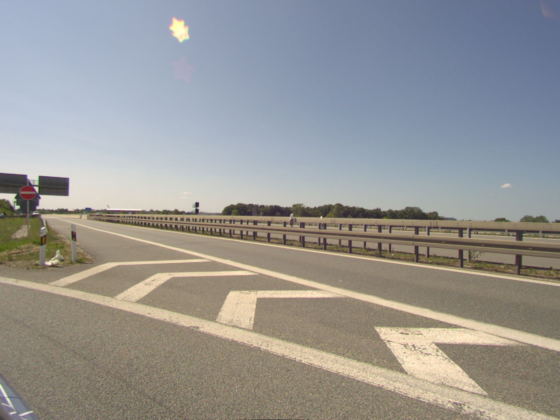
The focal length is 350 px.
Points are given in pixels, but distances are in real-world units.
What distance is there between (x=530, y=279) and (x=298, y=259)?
18.1 ft

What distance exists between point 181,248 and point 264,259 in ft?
15.2

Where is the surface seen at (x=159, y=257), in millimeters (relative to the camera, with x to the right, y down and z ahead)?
(-3731, 1428, 10743)

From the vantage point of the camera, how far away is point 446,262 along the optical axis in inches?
409

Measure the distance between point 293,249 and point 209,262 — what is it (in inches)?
167

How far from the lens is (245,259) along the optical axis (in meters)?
9.92

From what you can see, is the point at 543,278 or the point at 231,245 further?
the point at 231,245

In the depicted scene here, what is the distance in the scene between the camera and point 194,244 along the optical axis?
15.0m

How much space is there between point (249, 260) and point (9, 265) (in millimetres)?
6744

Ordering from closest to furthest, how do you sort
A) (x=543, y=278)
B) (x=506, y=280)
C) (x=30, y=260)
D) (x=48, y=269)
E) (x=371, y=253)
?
(x=506, y=280) < (x=543, y=278) < (x=48, y=269) < (x=30, y=260) < (x=371, y=253)

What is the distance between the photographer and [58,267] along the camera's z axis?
30.3 ft

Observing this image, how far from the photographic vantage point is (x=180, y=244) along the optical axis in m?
15.2

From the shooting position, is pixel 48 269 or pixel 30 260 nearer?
pixel 48 269

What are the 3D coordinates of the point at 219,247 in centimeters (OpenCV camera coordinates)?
(-239, 143, 1371)

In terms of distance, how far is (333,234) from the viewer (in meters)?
12.8

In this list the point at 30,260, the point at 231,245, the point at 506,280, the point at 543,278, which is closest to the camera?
the point at 506,280

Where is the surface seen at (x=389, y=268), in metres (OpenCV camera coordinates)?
(2.64, 1.38, 8.46)

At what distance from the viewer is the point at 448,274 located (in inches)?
304

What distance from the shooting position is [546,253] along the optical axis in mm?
7542

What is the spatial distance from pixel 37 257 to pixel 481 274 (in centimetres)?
1254

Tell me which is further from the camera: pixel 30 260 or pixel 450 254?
pixel 450 254

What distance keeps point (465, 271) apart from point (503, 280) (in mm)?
1027

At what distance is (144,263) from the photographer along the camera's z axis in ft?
31.5
